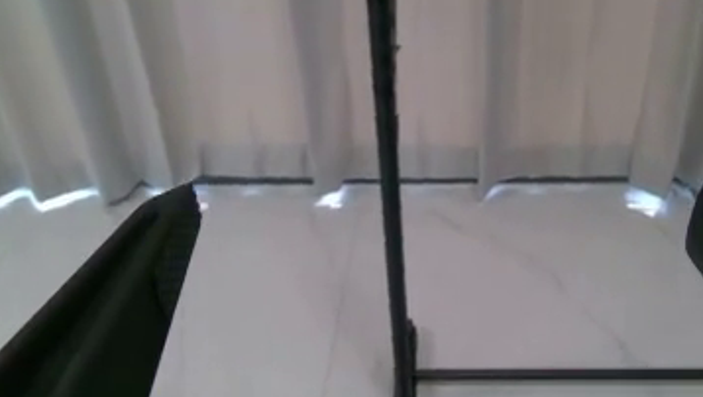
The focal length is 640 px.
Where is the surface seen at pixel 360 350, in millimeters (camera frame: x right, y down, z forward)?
(20, 277, 1148)

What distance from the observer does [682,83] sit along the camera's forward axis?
1381mm

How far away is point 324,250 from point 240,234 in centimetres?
21.6

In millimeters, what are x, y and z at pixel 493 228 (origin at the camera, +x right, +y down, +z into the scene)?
(333, 71, 1449)

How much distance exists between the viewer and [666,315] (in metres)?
1.16

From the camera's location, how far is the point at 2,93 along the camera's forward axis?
1560mm

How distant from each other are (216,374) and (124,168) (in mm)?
751

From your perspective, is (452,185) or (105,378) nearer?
(105,378)

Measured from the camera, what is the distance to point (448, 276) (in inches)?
51.91

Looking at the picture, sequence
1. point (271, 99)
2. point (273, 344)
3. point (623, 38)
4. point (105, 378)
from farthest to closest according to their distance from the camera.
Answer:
1. point (271, 99)
2. point (623, 38)
3. point (273, 344)
4. point (105, 378)

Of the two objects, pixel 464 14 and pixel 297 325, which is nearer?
pixel 297 325

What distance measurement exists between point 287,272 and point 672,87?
3.130 ft

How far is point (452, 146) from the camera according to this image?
5.229ft

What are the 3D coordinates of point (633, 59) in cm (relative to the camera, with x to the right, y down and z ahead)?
(66.1, -32.3, 144.7)

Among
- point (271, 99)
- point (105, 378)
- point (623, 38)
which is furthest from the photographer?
point (271, 99)

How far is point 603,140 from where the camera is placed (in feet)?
5.09

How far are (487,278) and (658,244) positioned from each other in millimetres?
400

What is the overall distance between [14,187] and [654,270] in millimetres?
1577

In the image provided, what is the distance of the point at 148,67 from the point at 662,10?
3.820 ft

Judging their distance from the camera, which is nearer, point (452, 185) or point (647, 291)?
point (647, 291)

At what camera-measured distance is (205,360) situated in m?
1.16

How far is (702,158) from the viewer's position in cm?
146.8

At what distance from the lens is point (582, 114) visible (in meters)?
1.52
